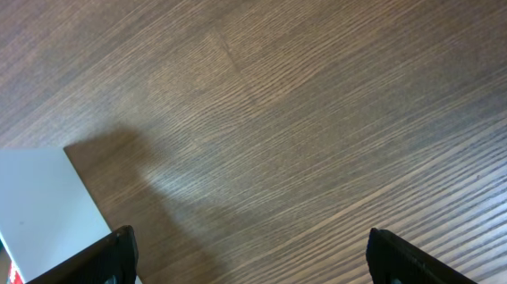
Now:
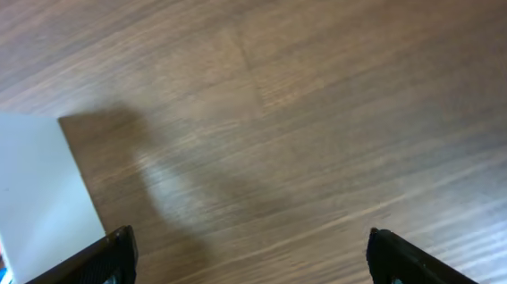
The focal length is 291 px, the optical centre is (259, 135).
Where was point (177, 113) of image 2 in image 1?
[174, 125]
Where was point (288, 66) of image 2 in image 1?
[275, 61]
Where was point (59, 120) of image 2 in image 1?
[64, 149]
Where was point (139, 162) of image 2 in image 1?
[146, 178]
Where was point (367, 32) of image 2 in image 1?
[348, 15]
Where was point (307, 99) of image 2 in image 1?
[299, 91]
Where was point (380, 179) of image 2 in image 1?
[384, 160]
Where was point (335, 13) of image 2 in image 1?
[314, 1]
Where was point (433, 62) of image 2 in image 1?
[420, 34]
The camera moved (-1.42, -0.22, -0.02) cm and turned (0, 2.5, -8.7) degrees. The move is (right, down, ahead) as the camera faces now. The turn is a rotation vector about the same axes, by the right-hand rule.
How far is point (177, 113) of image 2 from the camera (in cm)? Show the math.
In image 1: (174, 125)
Lens distortion: small
With the camera's turn undone = (174, 125) rotated by (0, -2.5, 8.7) degrees = (163, 111)
Parallax in x = 163 − 177 = -14 px
Pixels from centre = 163 − 259 = -96 px
Depth = (focal length × move right − pixels from centre × move ahead) ÷ parallax = (291 × (-1.42) − (-96) × (-0.02)) ÷ (-14) = (-413.22 − 1.92) ÷ (-14) = -415.14 ÷ (-14) = 29.7 cm
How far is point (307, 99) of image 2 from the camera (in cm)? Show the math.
In image 1: (299, 91)
Lens distortion: small
With the camera's turn undone = (299, 91) rotated by (0, -2.5, 8.7) degrees = (292, 97)
Parallax in x = 292 − 307 = -15 px
Pixels from centre = 292 − 259 = 33 px
Depth = (focal length × move right − pixels from centre × move ahead) ÷ parallax = (291 × (-1.42) − 33 × (-0.02)) ÷ (-15) = (-413.22 − (-0.66)) ÷ (-15) = -412.56 ÷ (-15) = 27.5 cm
